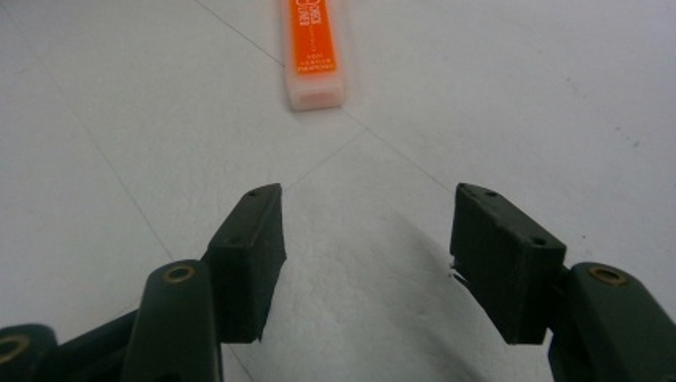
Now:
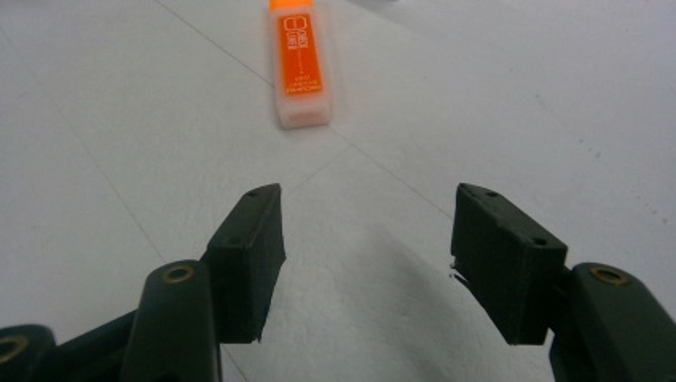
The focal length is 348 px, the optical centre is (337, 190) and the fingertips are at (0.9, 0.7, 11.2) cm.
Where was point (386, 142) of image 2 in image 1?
[403, 127]
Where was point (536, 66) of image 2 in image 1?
[568, 47]
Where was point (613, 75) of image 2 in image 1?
[654, 57]
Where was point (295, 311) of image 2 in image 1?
[305, 306]
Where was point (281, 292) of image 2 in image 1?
[290, 285]
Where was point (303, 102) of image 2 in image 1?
[315, 82]
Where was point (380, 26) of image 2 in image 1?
[398, 3]
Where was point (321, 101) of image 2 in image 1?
[334, 81]
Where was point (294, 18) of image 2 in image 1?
out of view
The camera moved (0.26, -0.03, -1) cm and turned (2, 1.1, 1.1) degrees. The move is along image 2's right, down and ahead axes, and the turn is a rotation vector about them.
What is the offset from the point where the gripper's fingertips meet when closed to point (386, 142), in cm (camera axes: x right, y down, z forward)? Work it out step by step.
In image 1: (403, 127)
Lens distortion: small
Without the rotation = (403, 127) rotated by (-2, -1.1, -1.1) degrees = (395, 138)
Shift in x = 395 − 386 = 9 px, too small to triangulate
Depth ≈ 16.2 cm
Right of the camera = (x − centre x) × depth ÷ focal length = (386 − 337) × 16.2 ÷ 348 = 2.3 cm
Down from the camera = (y − centre y) × depth ÷ focal length = (142 − 190) × 16.2 ÷ 348 = -2.2 cm
From the fingertips = (right, down, depth) − fingertips = (2.3, -2.2, 16.2) − (0.9, 0.7, 11.2) = (1.4, -2.9, 5.0) cm
Would closing now pinch that exact spot? no
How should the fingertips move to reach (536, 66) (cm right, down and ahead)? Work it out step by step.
In image 1: (568, 47)
Lens distortion: small
Without the rotation = (568, 47) rotated by (-2, -1.1, -1.1) degrees = (553, 58)
Shift in x = 553 − 536 = 17 px
Pixels from centre = 553 − 337 = 216 px
Depth = (focal length × move right − pixels from centre × move ahead) ÷ shift = (348 × 0.26 − 216 × (-1)) ÷ 17 = (90.48 − (-216)) ÷ 17 = 306.48 ÷ 17 = 18.0 cm
Right of the camera = (x − centre x) × depth ÷ focal length = (536 − 337) × 18.0 ÷ 348 = 10.3 cm
Down from the camera = (y − centre y) × depth ÷ focal length = (66 − 190) × 18.0 ÷ 348 = -6.4 cm
From the fingertips = (right, down, depth) − fingertips = (10.3, -6.4, 18.0) − (0.9, 0.7, 11.2) = (9.4, -7.1, 6.8) cm
Would closing now pinch that exact spot? no
